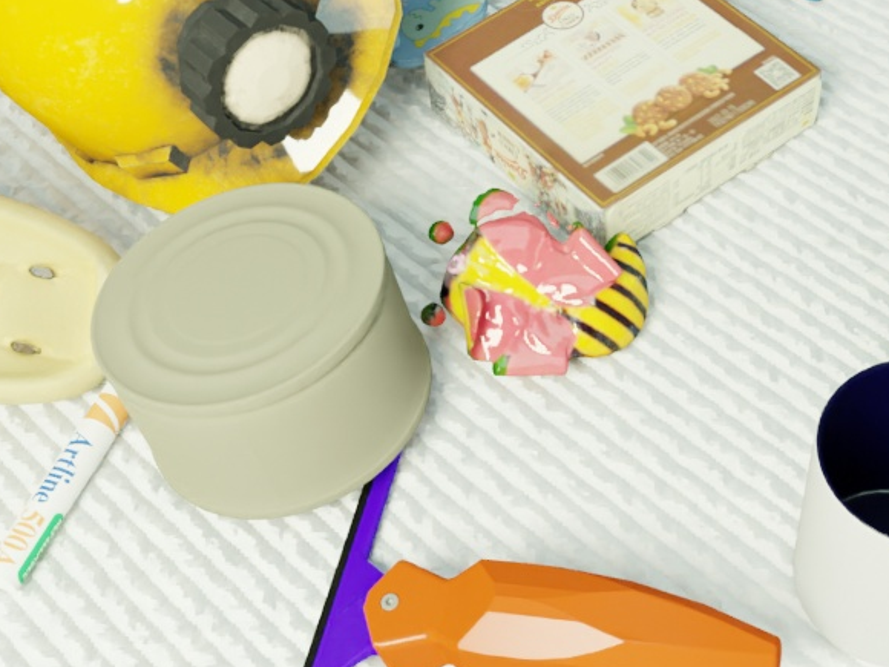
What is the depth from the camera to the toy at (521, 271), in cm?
63.1
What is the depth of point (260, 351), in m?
0.558
